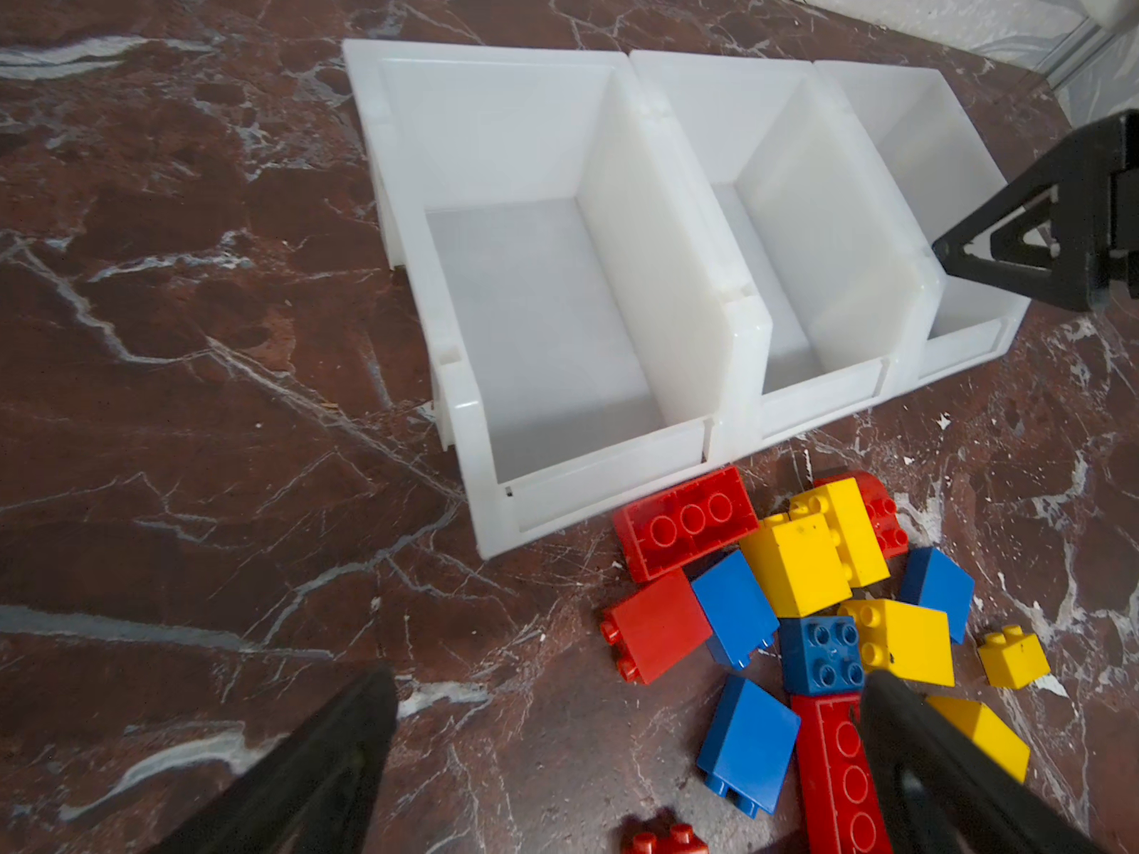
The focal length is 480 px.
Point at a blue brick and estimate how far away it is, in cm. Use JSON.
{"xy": [753, 731], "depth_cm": 21.0}
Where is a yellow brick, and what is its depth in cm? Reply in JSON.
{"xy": [972, 716], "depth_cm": 23.4}
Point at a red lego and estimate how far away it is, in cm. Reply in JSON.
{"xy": [696, 517], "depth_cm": 22.7}
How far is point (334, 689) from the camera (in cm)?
17.9
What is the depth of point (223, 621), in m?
0.175
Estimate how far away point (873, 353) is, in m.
0.275
